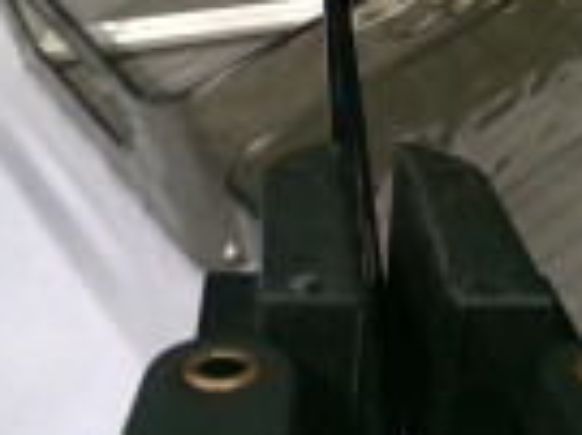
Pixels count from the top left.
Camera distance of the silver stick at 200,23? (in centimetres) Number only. 36.6
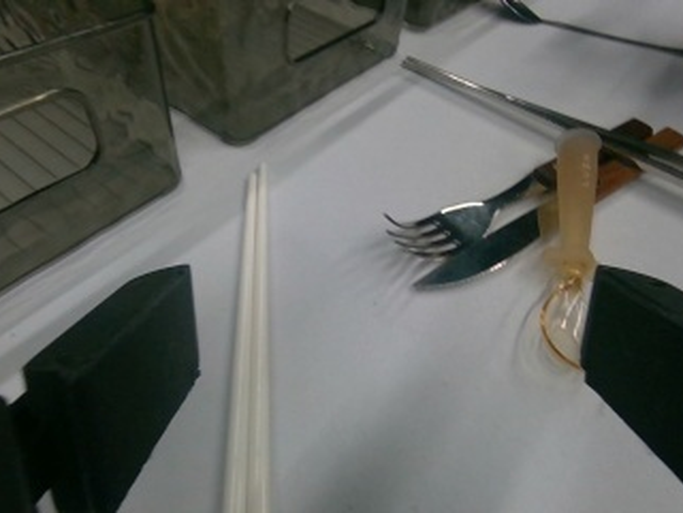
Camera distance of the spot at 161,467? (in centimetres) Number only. 13.8
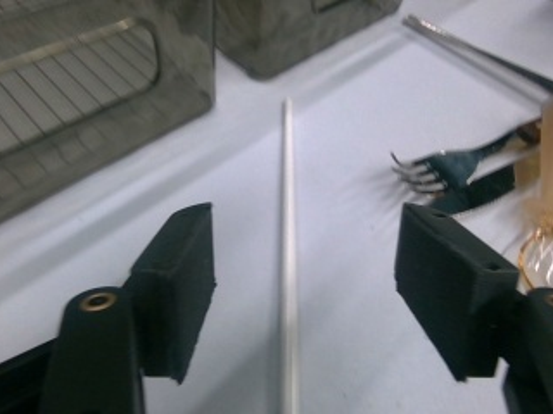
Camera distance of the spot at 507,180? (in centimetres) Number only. 19.4
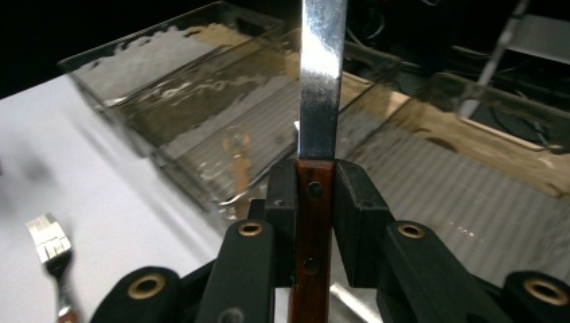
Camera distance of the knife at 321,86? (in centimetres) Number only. 9.2
